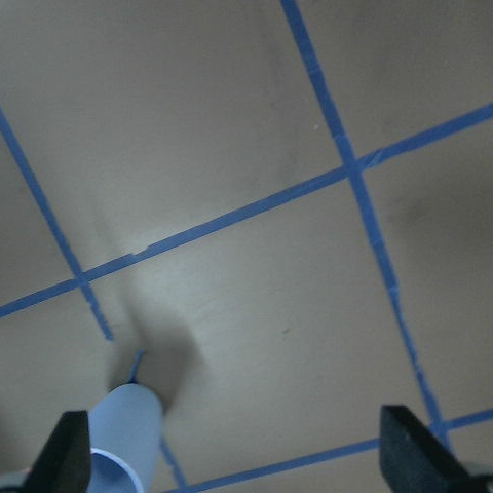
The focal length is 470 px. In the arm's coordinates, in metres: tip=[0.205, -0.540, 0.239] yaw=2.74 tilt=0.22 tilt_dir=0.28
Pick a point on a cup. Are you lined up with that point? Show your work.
Cup: pixel (122, 430)
Spot straight below the gripper: (261, 251)
Gap right in the picture ≈ -0.102 m
Gap up in the picture ≈ -0.128 m
Picture right, in the arm's axes = (cos(yaw), sin(yaw)) = (cos(2.74), sin(2.74)) = (-0.920, 0.391)
Picture up, in the arm's axes = (-sin(yaw), cos(yaw)) = (-0.391, -0.920)
Move = gap right × picture right + gap up × picture up = -0.102 × (-0.920, 0.391) + (-0.128) × (-0.391, -0.920) = (0.144, 0.078) m
New position = tip + move = (0.205, -0.540) + (0.144, 0.078) = (0.349, -0.462) m
Distance to move = √(0.144² + 0.078²) = 0.164 m
Lined up (within 0.02 m)? 0.164 ≥ 0.02, so no
